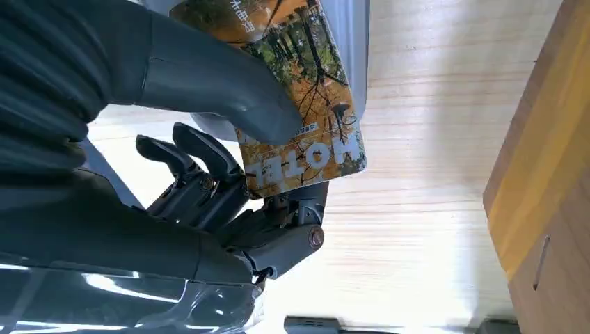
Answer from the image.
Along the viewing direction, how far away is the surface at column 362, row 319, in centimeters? Its depth is about 35.0 cm.
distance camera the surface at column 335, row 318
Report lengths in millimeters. The depth is 366 mm.
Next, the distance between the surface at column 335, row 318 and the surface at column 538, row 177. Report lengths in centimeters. Looks like 30.0 cm.
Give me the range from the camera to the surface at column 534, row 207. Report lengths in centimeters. I'd say 13.5 cm.
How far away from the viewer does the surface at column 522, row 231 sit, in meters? It's about 0.145 m away.
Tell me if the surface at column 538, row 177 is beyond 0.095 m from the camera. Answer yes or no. Yes
